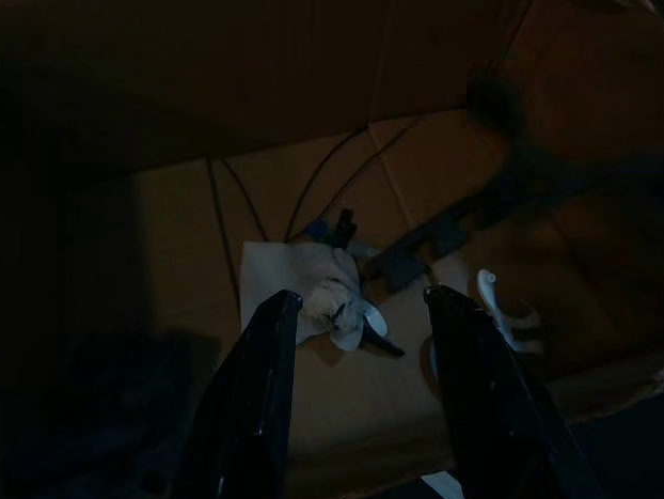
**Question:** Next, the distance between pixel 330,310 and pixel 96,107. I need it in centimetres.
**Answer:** About 22.5cm

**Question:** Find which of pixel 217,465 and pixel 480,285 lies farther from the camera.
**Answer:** Pixel 480,285

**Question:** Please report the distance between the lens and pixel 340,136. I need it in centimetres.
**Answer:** About 41.2cm

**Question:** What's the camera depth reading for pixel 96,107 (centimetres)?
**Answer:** About 31.2cm

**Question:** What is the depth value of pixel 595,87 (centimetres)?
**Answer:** About 31.4cm

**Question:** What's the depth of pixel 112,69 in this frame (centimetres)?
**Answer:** About 29.0cm

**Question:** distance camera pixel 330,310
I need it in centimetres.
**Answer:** About 32.4cm

